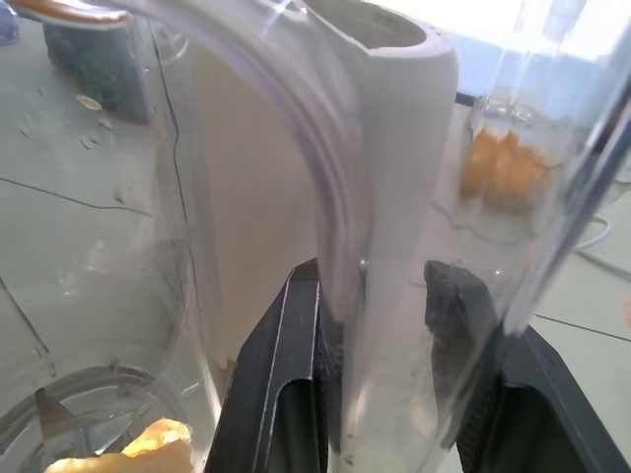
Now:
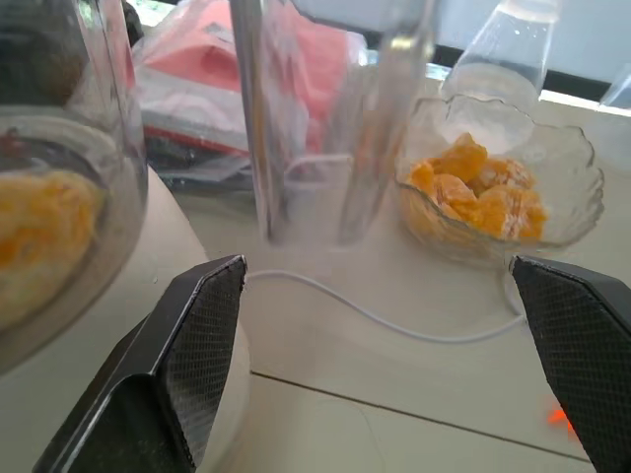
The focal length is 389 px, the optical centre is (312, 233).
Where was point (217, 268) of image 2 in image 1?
on the gripper
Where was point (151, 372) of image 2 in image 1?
on the gripper
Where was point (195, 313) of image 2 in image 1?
on the gripper
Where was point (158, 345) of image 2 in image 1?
on the gripper
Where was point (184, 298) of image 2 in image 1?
on the gripper
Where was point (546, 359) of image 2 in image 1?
on the gripper
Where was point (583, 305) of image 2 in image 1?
on the gripper
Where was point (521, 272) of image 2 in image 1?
on the gripper
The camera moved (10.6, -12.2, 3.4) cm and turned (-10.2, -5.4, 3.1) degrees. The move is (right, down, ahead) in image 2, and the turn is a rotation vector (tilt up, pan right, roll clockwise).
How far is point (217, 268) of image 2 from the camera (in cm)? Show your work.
Same point in image 1: it moves with the camera, so can't triangulate
Depth by eye ≈ 8.3 cm
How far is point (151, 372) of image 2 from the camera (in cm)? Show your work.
Same point in image 1: it moves with the camera, so can't triangulate
Depth by eye ≈ 5.5 cm
